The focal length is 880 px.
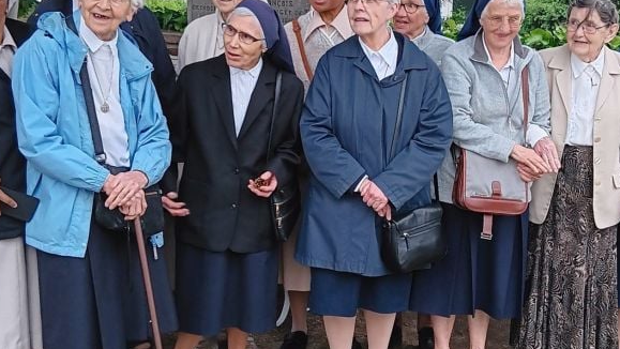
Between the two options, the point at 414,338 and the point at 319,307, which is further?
the point at 414,338

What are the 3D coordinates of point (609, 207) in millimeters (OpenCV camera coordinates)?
(1285, 140, 3679)

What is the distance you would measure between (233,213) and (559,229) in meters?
1.41

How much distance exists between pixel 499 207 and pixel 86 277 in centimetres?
166

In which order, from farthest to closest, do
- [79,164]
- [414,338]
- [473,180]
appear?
[414,338] > [473,180] > [79,164]

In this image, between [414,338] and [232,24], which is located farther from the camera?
[414,338]

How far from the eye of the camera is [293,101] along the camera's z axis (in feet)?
11.9

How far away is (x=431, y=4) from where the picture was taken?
4280 millimetres

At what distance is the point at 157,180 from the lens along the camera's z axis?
3348 millimetres

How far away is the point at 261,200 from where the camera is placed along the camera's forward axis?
3.60 metres

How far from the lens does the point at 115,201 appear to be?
3128 mm

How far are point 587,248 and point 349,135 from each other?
3.82 ft

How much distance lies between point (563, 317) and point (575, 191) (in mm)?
572

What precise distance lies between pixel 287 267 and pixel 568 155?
1.39 m

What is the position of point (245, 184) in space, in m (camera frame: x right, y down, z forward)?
(-0.26, 0.04, 3.57)

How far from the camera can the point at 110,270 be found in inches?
128

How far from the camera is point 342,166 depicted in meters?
3.48

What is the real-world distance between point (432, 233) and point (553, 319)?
735mm

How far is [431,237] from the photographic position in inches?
142

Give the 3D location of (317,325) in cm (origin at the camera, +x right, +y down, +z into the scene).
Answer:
(4, 84, 483)

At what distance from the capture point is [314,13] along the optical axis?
4145mm

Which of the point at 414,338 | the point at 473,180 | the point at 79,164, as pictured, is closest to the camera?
the point at 79,164
